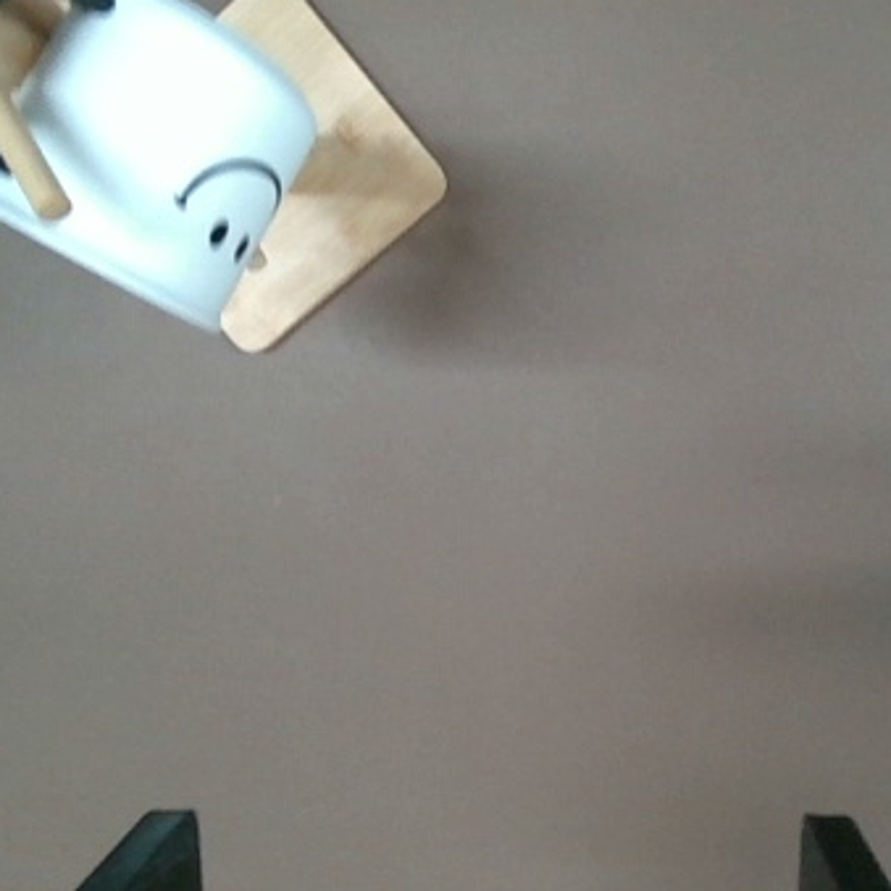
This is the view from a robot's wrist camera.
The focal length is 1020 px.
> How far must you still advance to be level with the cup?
16.4 centimeters.
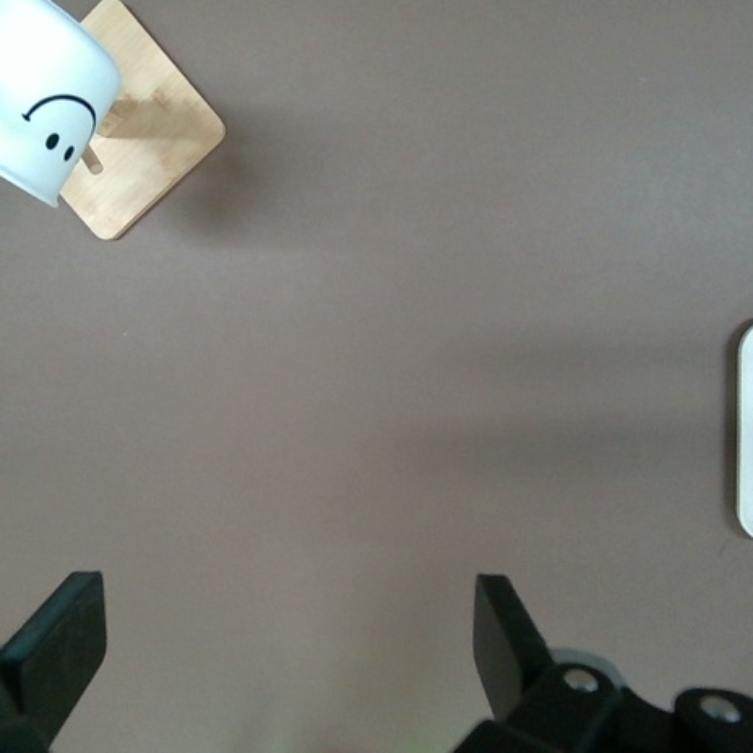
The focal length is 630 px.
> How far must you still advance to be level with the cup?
16.6 centimeters.
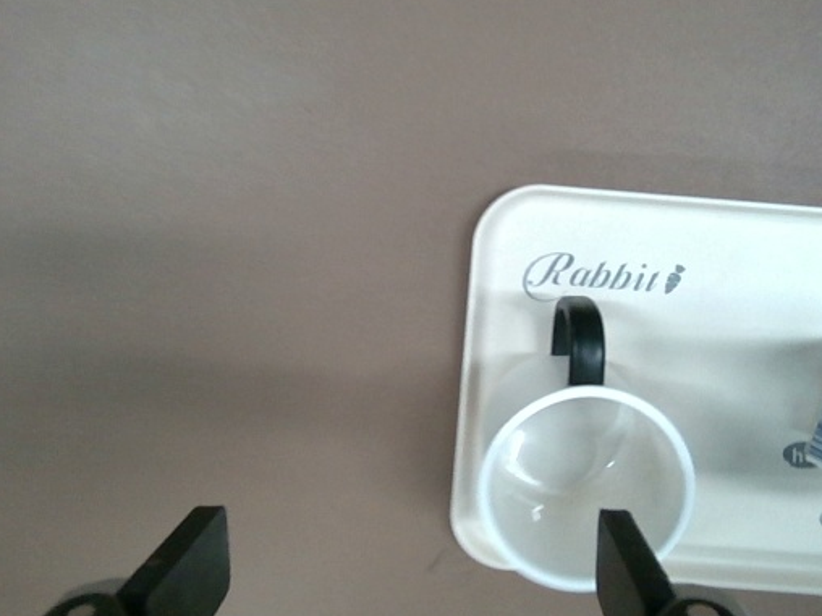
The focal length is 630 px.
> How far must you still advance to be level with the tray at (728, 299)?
18.4 centimeters.
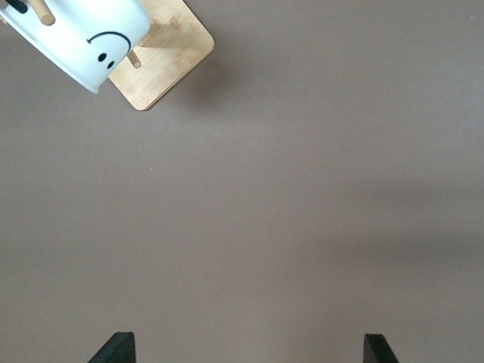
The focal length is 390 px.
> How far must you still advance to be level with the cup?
17.1 centimeters.
